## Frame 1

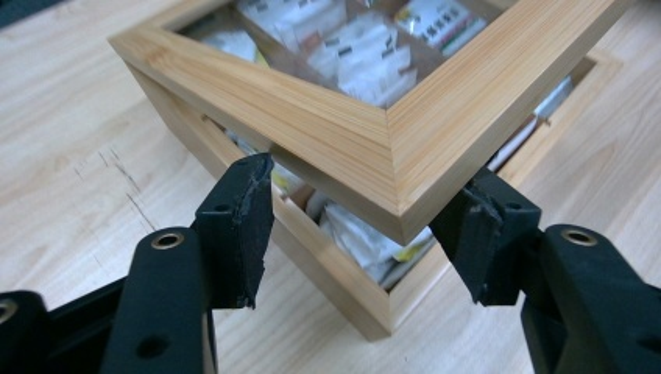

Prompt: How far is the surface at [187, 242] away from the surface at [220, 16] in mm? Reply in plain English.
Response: Straight-line distance, the surface at [187, 242] to the surface at [220, 16]: 213 millimeters.

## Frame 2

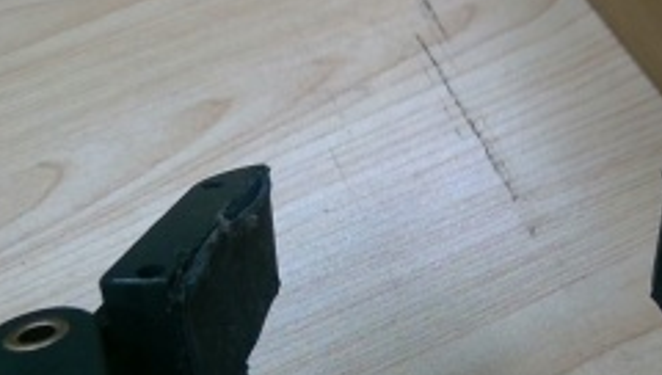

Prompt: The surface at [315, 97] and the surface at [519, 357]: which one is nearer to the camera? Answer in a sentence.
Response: Between the surface at [315, 97] and the surface at [519, 357], the one that comes first in depth is the surface at [519, 357].

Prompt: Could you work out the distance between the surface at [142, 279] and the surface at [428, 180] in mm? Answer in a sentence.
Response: Measured point to point, the surface at [142, 279] and the surface at [428, 180] are 103 millimeters apart.

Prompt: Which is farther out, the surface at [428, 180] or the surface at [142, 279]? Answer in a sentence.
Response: Of the two, the surface at [428, 180] and the surface at [142, 279], the farther is the surface at [428, 180].

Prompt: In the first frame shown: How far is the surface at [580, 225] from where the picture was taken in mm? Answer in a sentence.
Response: The camera sees the surface at [580, 225] at a depth of 244 millimeters.

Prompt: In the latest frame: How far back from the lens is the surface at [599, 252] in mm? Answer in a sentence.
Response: Relative to the camera, the surface at [599, 252] sits at a depth of 147 millimeters.

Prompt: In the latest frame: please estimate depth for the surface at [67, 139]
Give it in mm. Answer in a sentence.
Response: The z-distance from the camera to the surface at [67, 139] is 188 millimeters.

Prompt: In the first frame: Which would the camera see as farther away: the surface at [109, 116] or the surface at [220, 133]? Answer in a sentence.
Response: Of the surface at [109, 116] and the surface at [220, 133], the more distant from the viewpoint is the surface at [109, 116].

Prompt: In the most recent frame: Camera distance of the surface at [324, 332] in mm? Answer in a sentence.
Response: The camera is separated from the surface at [324, 332] by 149 millimeters.

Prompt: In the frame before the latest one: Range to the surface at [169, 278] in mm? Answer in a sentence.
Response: The distance between the lens and the surface at [169, 278] is 62 millimeters.

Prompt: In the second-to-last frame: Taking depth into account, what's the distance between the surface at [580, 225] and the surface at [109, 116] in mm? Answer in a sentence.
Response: The vector from the surface at [580, 225] to the surface at [109, 116] has a length of 381 millimeters.

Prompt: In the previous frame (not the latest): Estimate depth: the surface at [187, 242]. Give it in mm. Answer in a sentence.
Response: The camera is separated from the surface at [187, 242] by 73 millimeters.

